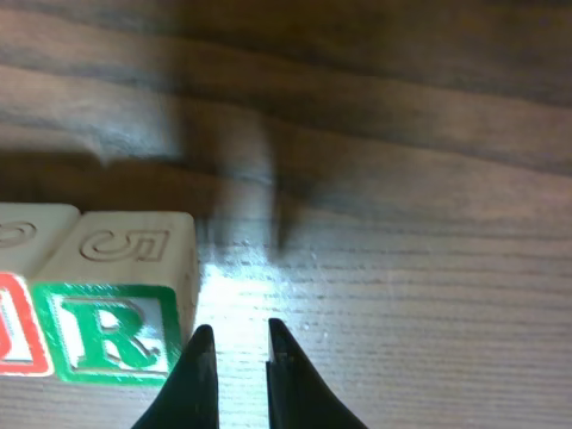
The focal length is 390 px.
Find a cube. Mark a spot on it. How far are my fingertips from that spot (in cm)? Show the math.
Where the fingertips would meet: pixel (229, 354), depth ~ 9.5 cm
Cube: pixel (116, 286), depth ~ 7.6 cm
Forward = object depth - fingertip depth = 7.6 - 9.5 = -1.9 cm
Right of the fingertips ~ -2.2 cm
Down from the fingertips ~ -2.0 cm
Total distance = sqrt(forward**2 + right**2 + down**2) = sqrt((-1.9)**2 + (-2.2)**2 + (-2.0)**2) = 3.5 cm
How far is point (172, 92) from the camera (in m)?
0.088
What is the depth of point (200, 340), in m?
0.082
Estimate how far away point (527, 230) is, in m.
0.100
